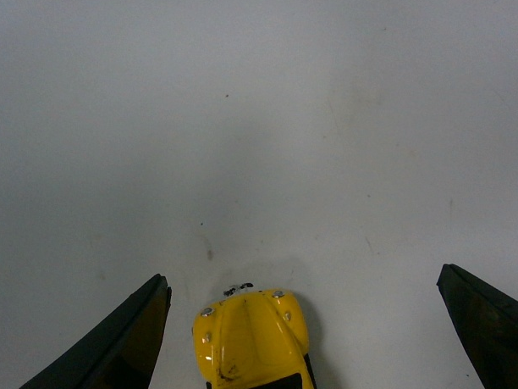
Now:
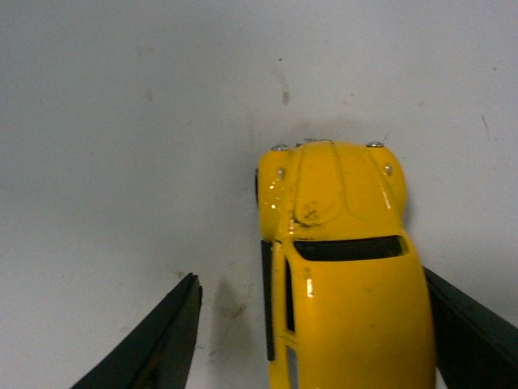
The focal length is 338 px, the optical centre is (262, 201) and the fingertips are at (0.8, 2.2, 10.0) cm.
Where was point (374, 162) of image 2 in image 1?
[276, 312]
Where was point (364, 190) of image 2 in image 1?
[268, 342]
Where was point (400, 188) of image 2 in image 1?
[300, 327]
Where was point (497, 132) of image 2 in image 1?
[378, 247]
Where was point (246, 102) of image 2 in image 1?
[179, 265]
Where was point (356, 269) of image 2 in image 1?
out of view
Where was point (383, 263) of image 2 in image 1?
out of view
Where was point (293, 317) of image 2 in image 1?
out of view
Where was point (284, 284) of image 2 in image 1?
out of view
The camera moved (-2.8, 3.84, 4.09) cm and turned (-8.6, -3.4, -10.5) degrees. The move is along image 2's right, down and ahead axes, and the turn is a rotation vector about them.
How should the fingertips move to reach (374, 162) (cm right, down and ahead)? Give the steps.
Match in image 1: (276, 312)
Lens distortion: small
With the camera's turn undone = (276, 312) rotated by (8.6, 3.4, 10.5) degrees = (280, 261)
Disparity in y = 261 - 162 = 99 px
Pixels from centre = 261 - 201 = 60 px
Depth = (focal length * move down - pixels from centre * move ahead) / disparity = (338 * 3.84 - 60 * 4.09) / 99 = (1297.92 - 245.4) / 99 = 1052.52 / 99 = 10.6 cm
Right of the camera = (x - centre x) * depth / focal length = (374 - 262) * 10.6 / 338 = 3.5 cm
Down from the camera = (y - centre y) * depth / focal length = (162 - 201) * 10.6 / 338 = -1.2 cm
From the fingertips = (right, down, depth) - fingertips = (3.5, -1.2, 10.6) - (0.8, 2.2, 10.0) = (2.7, -3.4, 0.6) cm
Would closing now pinch that exact spot? no
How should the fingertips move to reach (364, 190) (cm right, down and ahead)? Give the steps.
Match in image 1: (268, 342)
Lens distortion: small
With the camera's turn undone = (268, 342) rotated by (8.6, 3.4, 10.5) degrees = (267, 286)
Disparity in x = 267 - 364 = -97 px
Pixels from centre = 267 - 262 = 5 px
Depth = (focal length * move right - pixels from centre * move ahead) / disparity = (338 * (-2.8) - 5 * 4.09) / (-97) = (-946.4 - 20.45) / (-97) = -966.85 / (-97) = 10.0 cm
Right of the camera = (x - centre x) * depth / focal length = (364 - 262) * 10.0 / 338 = 3.0 cm
Down from the camera = (y - centre y) * depth / focal length = (190 - 201) * 10.0 / 338 = -0.3 cm
From the fingertips = (right, down, depth) - fingertips = (3.0, -0.3, 10.0) - (0.8, 2.2, 10.0) = (2.2, -2.5, 0.0) cm
Would closing now pinch that exact spot? no
